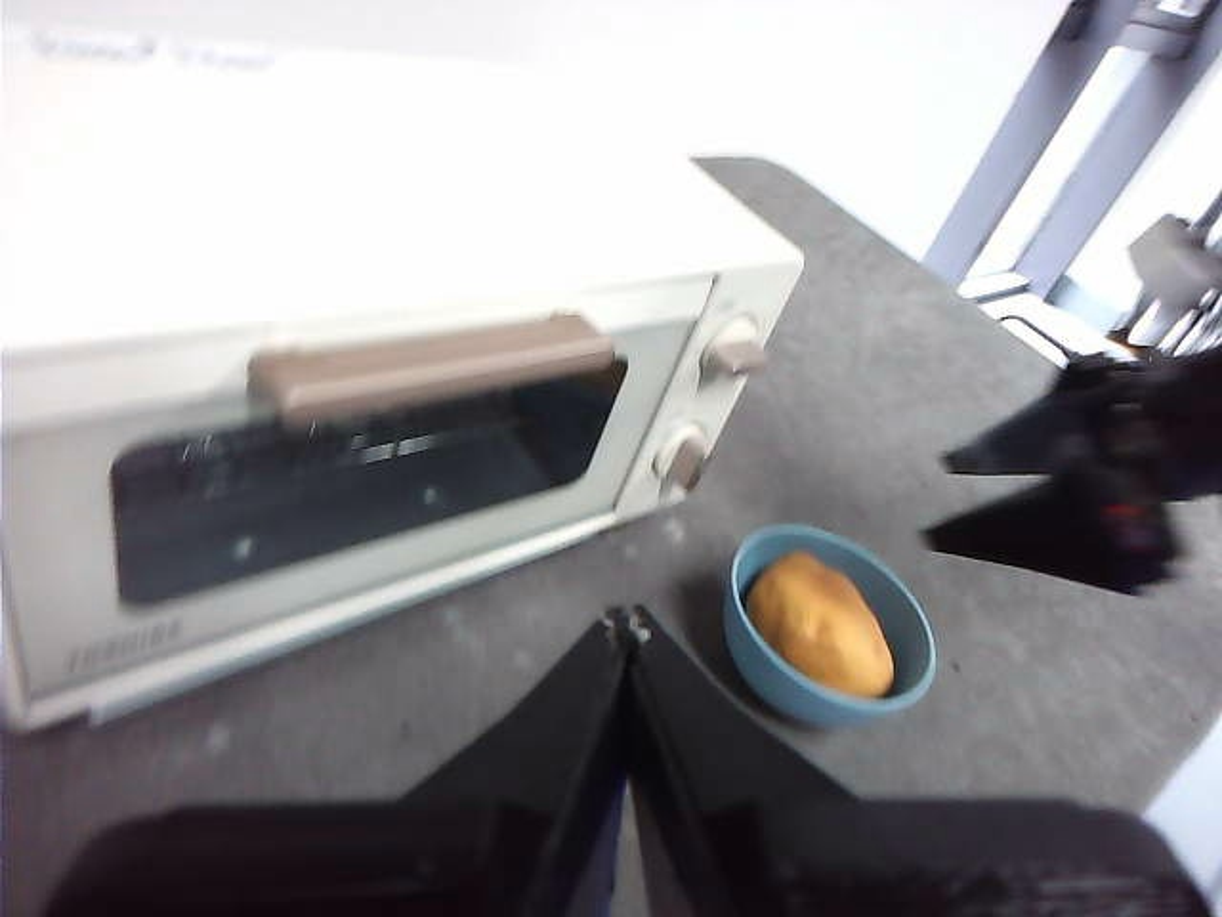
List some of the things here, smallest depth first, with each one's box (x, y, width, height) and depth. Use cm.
1. white toaster oven: [0, 34, 802, 694], 29.2 cm
2. blue bowl: [724, 523, 212, 205], 49.8 cm

